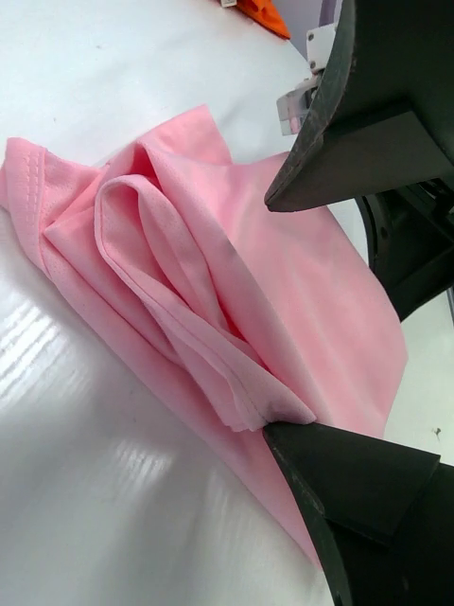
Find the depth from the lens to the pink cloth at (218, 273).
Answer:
About 155 mm.
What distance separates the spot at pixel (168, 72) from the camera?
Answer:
About 296 mm.
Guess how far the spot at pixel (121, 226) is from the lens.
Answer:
About 155 mm.
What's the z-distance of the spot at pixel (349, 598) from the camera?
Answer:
About 69 mm.
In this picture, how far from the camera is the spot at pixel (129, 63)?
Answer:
About 266 mm.
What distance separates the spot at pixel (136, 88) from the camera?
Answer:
About 257 mm.
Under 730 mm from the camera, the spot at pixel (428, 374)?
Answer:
Yes.
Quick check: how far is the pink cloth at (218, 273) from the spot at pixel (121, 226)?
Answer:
About 45 mm.
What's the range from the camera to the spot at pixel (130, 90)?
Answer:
About 252 mm.
